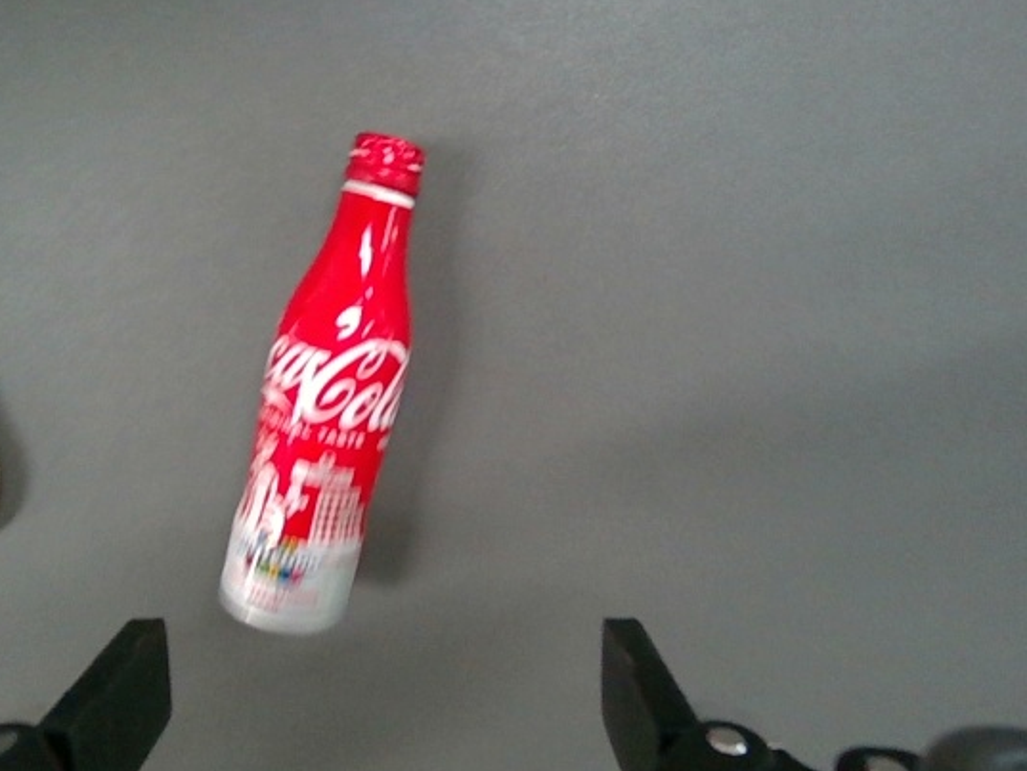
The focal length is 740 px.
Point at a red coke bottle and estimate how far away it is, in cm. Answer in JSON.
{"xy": [335, 370], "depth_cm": 26.1}
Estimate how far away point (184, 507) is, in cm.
32.1
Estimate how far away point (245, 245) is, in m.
0.30
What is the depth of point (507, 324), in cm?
30.5
